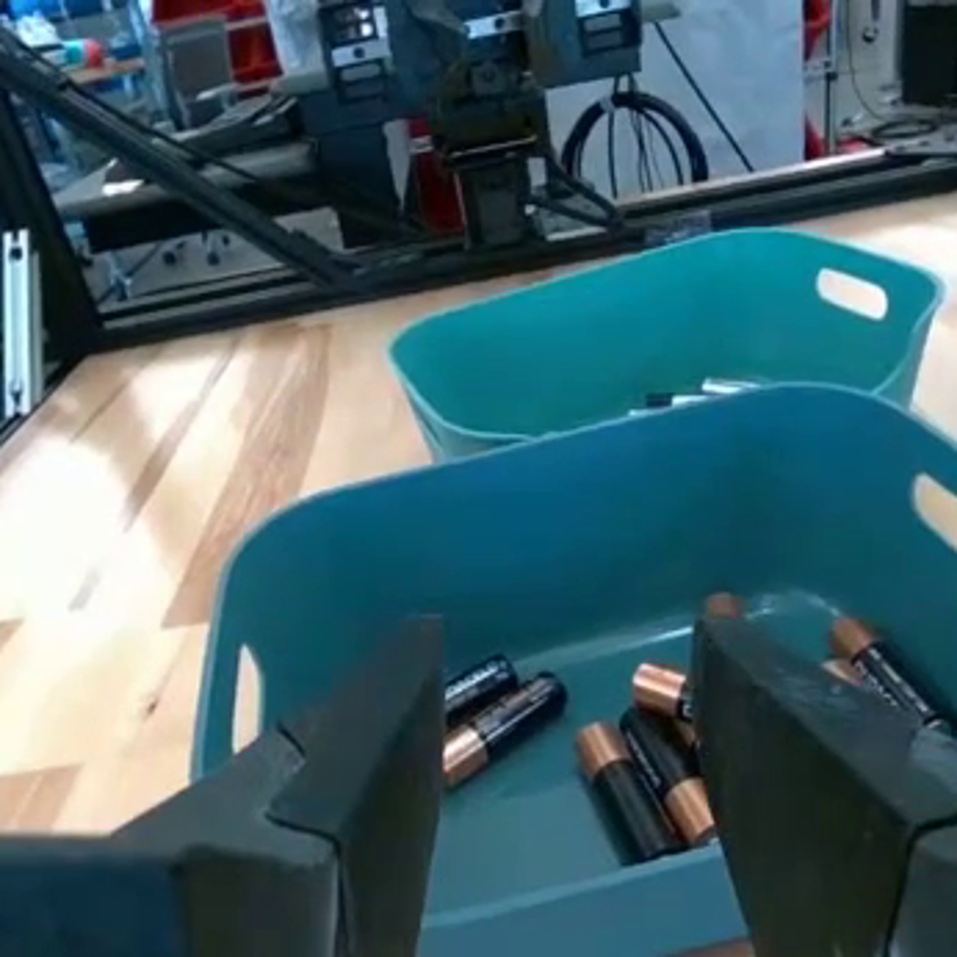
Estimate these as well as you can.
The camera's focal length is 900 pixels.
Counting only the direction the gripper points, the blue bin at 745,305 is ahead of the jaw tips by 34.7 cm.
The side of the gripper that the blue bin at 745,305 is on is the right.
